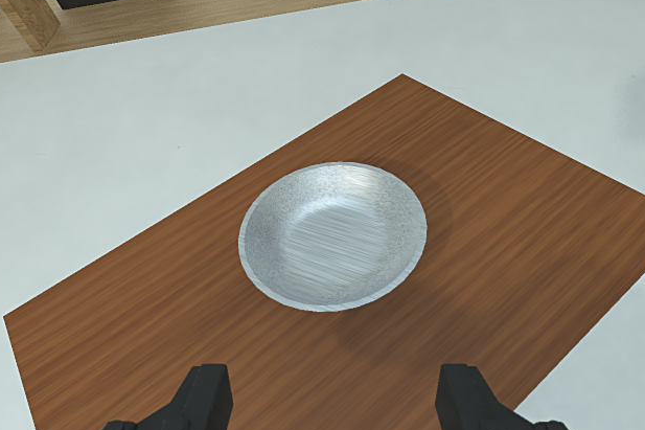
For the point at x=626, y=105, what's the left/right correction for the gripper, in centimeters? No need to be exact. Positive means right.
19
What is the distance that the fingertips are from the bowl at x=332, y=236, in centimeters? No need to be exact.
10
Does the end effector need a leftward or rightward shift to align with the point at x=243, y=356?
left
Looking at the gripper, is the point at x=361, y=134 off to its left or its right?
right
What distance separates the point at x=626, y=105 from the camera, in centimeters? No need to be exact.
25
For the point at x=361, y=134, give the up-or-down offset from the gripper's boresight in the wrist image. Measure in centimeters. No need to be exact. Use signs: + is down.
-4
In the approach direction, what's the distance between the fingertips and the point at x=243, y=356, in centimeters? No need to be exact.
5
